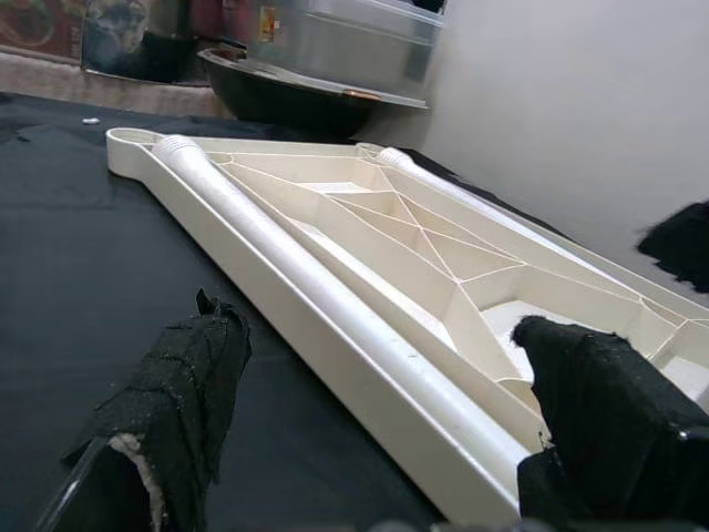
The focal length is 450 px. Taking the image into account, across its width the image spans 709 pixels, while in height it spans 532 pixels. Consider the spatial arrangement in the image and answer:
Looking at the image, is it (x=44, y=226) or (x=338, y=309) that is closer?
(x=338, y=309)

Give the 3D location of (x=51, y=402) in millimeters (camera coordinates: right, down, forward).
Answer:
(-129, 58, 187)

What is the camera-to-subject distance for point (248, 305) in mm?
276

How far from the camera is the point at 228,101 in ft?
2.602

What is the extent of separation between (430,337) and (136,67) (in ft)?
3.086

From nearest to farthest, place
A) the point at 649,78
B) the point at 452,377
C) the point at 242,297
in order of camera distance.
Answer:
the point at 452,377, the point at 242,297, the point at 649,78

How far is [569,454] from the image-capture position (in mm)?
82

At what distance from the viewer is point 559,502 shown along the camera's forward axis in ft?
0.263

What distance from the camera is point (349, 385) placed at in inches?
8.34

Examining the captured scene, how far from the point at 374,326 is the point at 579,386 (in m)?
0.138

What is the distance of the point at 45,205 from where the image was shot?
1.099 feet

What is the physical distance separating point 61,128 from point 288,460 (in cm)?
50.5

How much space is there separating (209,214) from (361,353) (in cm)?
17.0

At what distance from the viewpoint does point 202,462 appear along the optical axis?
0.246 feet

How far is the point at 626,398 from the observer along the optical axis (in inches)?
2.76

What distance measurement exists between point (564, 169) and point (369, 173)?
296mm

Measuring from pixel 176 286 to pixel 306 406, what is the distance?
0.122 m

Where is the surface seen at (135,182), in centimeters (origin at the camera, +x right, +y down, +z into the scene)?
(-20.7, -7.6, 41.2)

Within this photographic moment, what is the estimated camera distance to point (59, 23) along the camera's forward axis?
82.6 centimetres

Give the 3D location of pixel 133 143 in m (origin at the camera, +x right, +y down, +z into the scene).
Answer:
(-0.203, -0.108, 0.400)

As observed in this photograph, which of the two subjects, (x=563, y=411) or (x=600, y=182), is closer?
(x=563, y=411)

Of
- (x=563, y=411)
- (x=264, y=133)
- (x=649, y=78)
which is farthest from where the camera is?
(x=264, y=133)

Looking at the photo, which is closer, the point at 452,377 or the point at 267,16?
the point at 452,377
